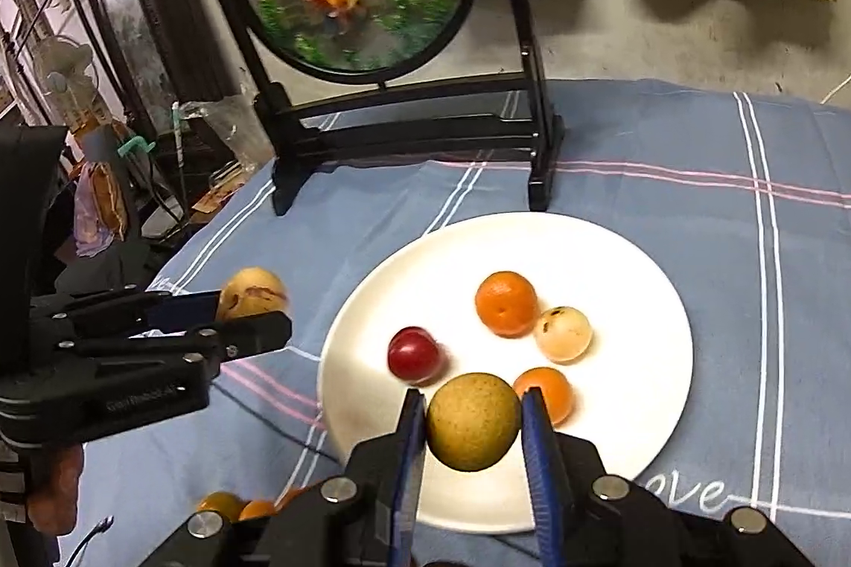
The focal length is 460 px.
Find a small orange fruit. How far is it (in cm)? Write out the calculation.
Location: (505, 299)
Endpoints: (486, 326), (529, 282)
Size in the image = sqrt((529 - 486)^2 + (326 - 282)^2) = 62 px
True size: about 4.2 cm
Distance = focal length * true size / size in the image = 460 * 4.2 / 62 = 31.2 cm
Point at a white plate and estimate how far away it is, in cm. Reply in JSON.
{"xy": [633, 376], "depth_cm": 28.2}
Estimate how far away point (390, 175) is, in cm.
53.3
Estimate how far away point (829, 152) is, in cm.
36.3
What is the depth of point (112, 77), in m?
1.329
